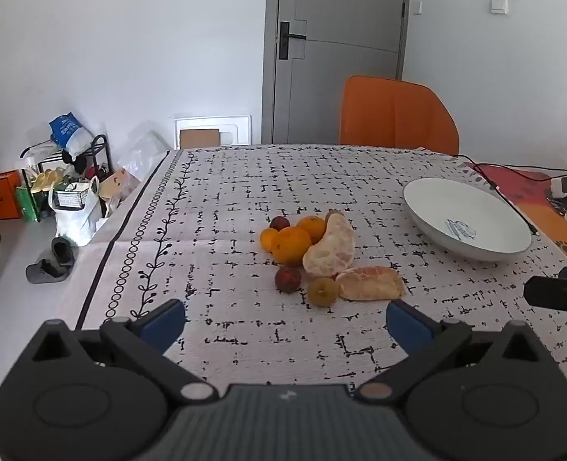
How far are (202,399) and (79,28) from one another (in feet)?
6.914

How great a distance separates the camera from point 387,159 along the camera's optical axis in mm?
613

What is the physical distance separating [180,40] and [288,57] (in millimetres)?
644

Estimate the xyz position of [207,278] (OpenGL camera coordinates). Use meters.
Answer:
(-0.074, -0.047, -0.292)

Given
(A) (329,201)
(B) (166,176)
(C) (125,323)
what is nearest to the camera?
(C) (125,323)

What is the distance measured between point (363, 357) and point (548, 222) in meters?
0.548

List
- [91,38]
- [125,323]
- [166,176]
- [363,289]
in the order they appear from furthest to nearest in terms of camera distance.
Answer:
1. [91,38]
2. [166,176]
3. [363,289]
4. [125,323]

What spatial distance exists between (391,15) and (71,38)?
199.2 cm

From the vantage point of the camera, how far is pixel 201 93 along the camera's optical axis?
1631 mm

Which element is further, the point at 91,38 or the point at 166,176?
the point at 91,38

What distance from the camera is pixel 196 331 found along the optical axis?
0.778 feet

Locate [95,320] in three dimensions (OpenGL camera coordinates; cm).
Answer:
(-17.4, -8.3, -23.5)

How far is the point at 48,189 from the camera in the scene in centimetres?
146.5

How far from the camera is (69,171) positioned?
5.048 ft

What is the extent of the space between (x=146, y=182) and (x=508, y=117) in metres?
1.273

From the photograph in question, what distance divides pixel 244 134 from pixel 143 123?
2.107ft

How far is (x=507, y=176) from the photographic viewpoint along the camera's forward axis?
0.642 meters

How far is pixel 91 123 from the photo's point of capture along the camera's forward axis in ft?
5.236

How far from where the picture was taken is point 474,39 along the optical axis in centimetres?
99.0

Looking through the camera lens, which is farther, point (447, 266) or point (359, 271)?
point (447, 266)

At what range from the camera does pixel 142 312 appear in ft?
0.819

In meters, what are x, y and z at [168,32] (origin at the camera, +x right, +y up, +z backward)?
(-0.666, 1.133, -1.391)

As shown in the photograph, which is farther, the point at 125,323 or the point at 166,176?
the point at 166,176
